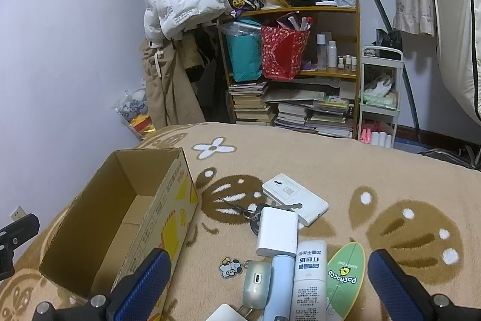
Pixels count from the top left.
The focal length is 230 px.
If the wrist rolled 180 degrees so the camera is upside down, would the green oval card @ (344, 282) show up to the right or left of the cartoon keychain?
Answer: left
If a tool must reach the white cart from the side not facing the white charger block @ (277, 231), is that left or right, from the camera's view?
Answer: right
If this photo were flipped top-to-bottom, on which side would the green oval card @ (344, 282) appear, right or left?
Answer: right
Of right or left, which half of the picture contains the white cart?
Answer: right
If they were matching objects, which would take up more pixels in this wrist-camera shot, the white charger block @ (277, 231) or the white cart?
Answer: the white charger block
